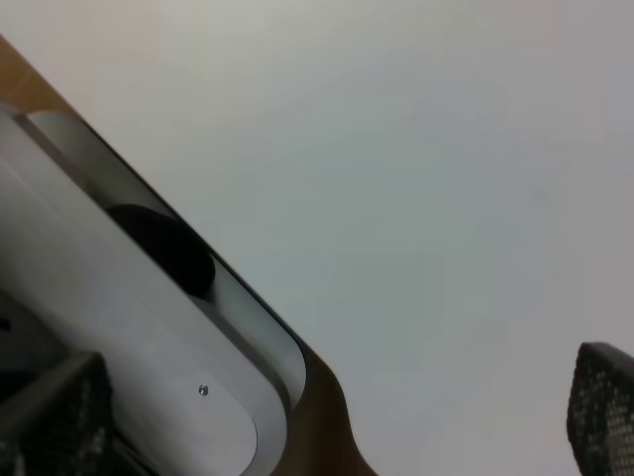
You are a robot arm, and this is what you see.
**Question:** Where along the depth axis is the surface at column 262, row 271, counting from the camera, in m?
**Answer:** Approximately 0.356 meters.

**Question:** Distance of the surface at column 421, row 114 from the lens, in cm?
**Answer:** Approximately 34.2 centimeters.

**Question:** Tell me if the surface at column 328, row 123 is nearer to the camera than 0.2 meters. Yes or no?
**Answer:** No.

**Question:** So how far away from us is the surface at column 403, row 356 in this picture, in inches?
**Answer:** Approximately 13.8 inches.

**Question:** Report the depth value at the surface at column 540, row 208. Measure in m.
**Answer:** Approximately 0.340 meters.

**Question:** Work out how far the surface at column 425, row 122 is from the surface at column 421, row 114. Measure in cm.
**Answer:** Approximately 0.5 centimeters.

